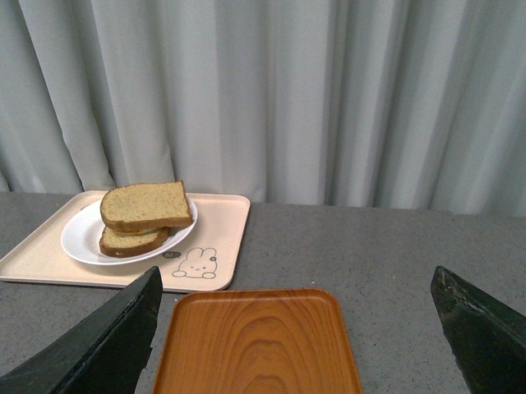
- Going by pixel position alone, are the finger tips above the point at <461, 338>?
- yes
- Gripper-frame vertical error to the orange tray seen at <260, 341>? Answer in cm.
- 28.1 centimetres down
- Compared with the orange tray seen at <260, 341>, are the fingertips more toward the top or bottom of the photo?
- top
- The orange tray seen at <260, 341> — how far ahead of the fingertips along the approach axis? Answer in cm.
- approx. 18.5 centimetres
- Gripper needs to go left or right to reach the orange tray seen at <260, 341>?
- left
